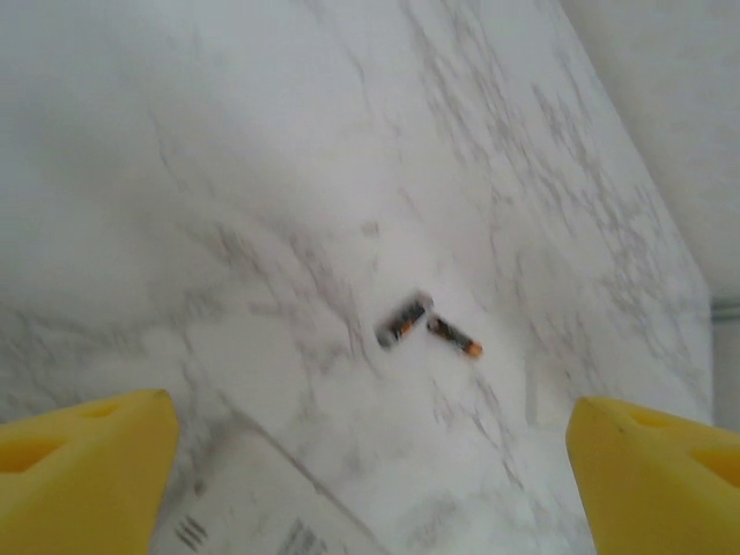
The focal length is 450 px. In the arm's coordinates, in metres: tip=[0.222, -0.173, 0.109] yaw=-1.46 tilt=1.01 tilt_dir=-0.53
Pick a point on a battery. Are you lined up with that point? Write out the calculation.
Battery: pixel (437, 326)
Going straight down, the gripper lands at: (185, 399)
Error right in the picture ≈ 0.137 m
Error up in the picture ≈ 0.040 m
Picture right, in the arm's axes = (cos(yaw), sin(yaw)) = (cos(-1.46), sin(-1.46)) = (0.111, -0.994)
Picture up, in the arm's axes = (-sin(yaw), cos(yaw)) = (0.994, 0.111)
Move = error right × picture right + error up × picture up = 0.137 × (0.111, -0.994) + 0.040 × (0.994, 0.111) = (0.055, -0.132) m
Target = tip + move = (0.222, -0.173) + (0.055, -0.132) = (0.277, -0.305) m
Distance to move = √(0.055² + (-0.132)²) = 0.143 m
Lined up (within 0.02 m)? 0.143 ≥ 0.02, so no
